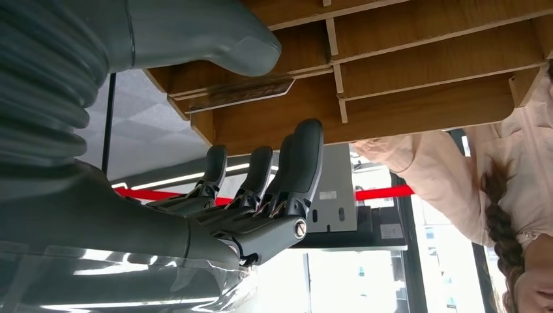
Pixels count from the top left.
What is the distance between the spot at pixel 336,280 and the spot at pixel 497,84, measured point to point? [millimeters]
3993 mm.
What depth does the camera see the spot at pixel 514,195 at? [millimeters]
595 mm.
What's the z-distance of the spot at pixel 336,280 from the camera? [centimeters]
373.8 cm.
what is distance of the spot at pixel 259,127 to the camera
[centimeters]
20.1 cm.
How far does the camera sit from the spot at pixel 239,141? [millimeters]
203 mm.
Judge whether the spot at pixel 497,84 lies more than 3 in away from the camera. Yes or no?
Yes.
